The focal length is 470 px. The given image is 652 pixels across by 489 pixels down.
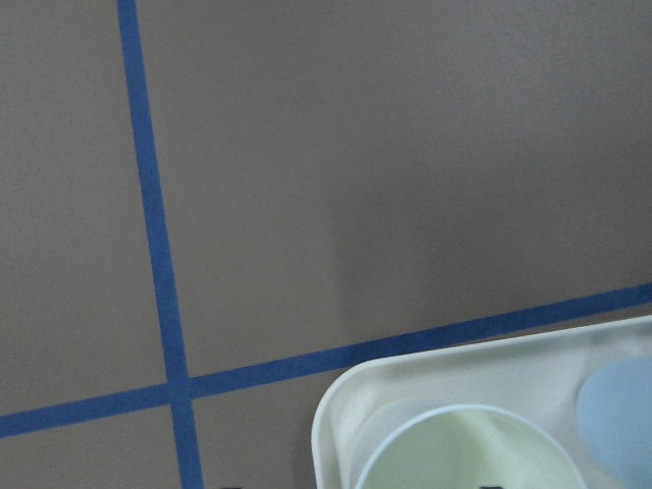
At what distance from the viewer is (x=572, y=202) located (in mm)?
247

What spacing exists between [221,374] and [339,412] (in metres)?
0.058

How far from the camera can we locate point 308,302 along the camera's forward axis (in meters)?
0.231

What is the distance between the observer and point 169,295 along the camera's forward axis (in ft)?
0.746

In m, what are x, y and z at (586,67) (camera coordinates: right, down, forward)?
(0.143, -0.099, 0.260)

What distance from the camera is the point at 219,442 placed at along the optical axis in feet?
0.713

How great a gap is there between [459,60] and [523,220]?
0.093 metres

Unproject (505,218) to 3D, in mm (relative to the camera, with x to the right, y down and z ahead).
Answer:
(92, -15, 244)

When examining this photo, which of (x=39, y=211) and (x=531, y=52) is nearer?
(x=39, y=211)

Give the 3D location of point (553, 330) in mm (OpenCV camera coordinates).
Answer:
(113, 42, 235)

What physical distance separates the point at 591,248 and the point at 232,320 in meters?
0.185

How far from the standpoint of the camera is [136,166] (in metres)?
0.237

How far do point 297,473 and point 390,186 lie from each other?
14.5 centimetres

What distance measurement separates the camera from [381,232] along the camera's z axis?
0.239 m

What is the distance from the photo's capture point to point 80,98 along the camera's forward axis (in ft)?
0.790

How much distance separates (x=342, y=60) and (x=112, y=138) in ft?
0.412

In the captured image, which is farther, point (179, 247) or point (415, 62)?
point (415, 62)

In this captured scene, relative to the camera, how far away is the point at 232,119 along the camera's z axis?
0.801 ft

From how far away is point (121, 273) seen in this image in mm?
228

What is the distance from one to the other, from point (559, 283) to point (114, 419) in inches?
8.84

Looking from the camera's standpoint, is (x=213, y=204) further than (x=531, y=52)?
No
